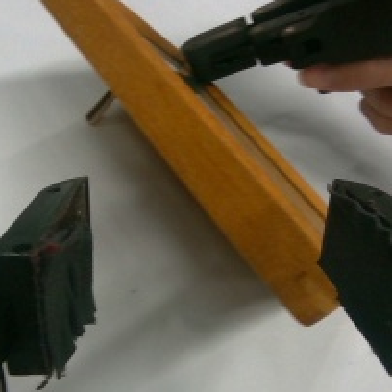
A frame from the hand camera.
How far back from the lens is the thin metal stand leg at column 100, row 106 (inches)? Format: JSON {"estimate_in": 9.3}
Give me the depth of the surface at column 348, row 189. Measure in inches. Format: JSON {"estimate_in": 3.7}
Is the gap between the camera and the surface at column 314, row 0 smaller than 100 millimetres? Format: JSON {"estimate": false}
